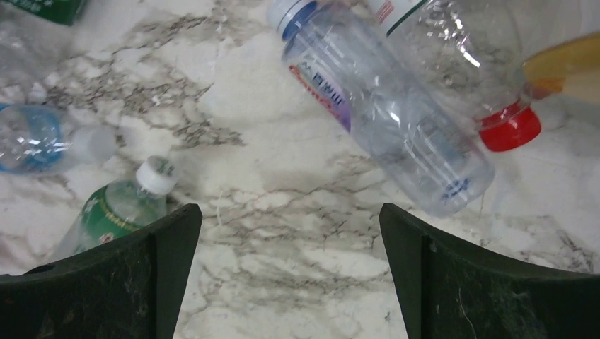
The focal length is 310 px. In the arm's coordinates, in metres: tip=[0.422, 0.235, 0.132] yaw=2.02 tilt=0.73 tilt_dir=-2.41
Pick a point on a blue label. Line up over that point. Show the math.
Blue label: pixel (47, 146)
Going straight down, the gripper lands at: (324, 169)
Gap right in the image ≈ -0.253 m
Gap up in the image ≈ 0.018 m
Image right, in the arm's axes = (cos(yaw), sin(yaw)) = (cos(2.02), sin(2.02)) = (-0.434, 0.901)
Image up, in the arm's axes = (-sin(yaw), cos(yaw)) = (-0.901, -0.434)
Move = gap right × image right + gap up × image up = -0.253 × (-0.434, 0.901) + 0.018 × (-0.901, -0.434) = (0.094, -0.236) m
Goal = tip + move = (0.422, 0.235) + (0.094, -0.236) = (0.516, -0.001) m
Distance to move = √(0.094² + (-0.236)²) = 0.254 m
Lined up to begin with (within 0.02 m)? 0.254 ≥ 0.02, so no
